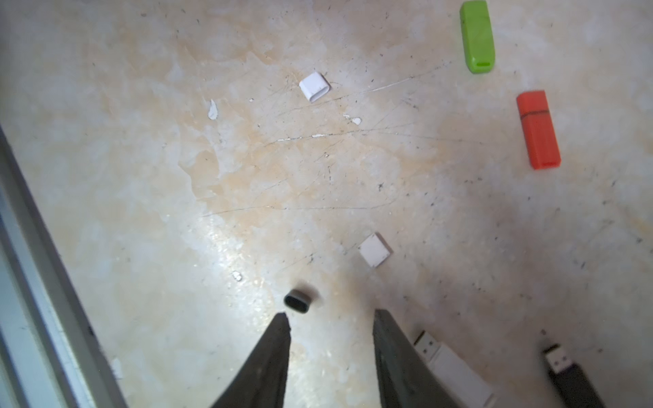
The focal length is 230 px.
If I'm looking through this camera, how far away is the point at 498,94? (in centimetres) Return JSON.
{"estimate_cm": 18.1}
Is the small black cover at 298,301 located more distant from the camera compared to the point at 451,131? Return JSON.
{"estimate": false}
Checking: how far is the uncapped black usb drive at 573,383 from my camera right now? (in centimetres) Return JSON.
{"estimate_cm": 14.1}
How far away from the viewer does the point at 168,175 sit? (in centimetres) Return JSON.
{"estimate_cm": 18.4}
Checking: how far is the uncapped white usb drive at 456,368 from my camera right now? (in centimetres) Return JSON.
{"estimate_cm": 14.8}
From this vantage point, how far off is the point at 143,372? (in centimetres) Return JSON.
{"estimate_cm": 16.0}
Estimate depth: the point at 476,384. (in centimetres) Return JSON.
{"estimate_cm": 14.6}
